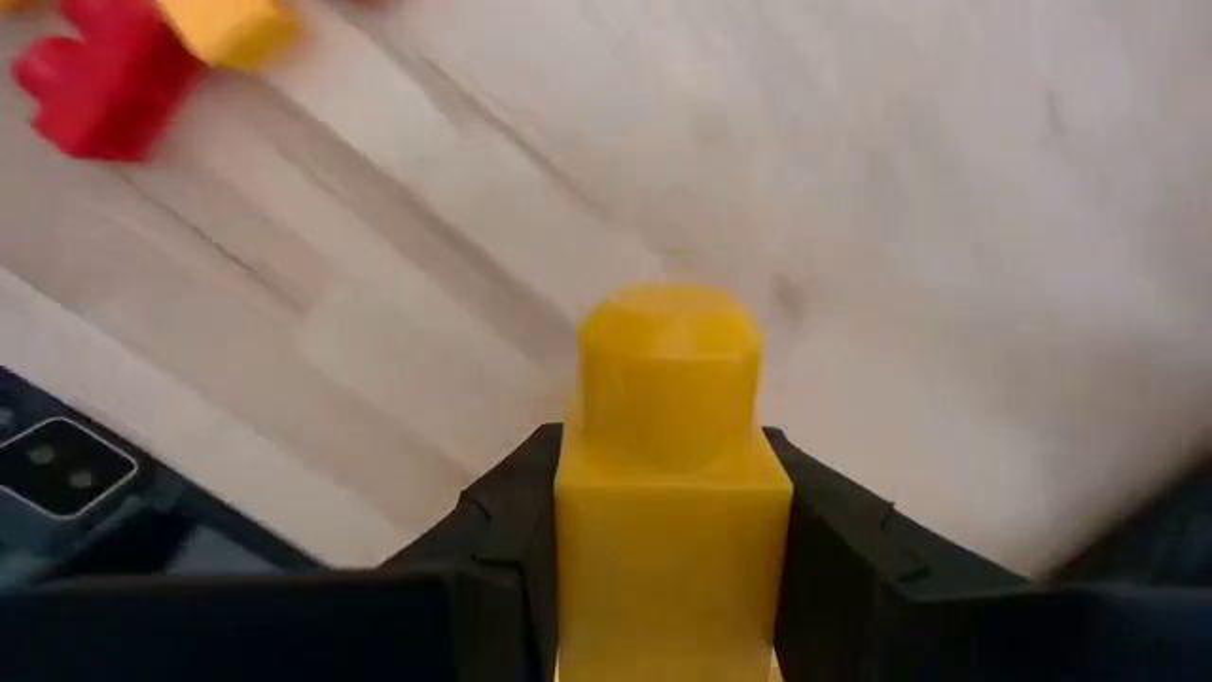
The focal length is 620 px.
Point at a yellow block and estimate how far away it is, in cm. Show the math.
Location: (671, 480)
Endpoints: (555, 483), (788, 483)
Span in the image = 788 − 555 = 233 px
Real span ≈ 3.1 cm
Distance = focal length × real span / span in the image = 620 × 3.1 / 233 = 8.2 cm
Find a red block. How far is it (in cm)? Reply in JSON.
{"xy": [106, 82], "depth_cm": 21.1}
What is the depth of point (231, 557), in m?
0.305
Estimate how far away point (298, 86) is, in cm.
24.3
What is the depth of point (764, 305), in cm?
28.4
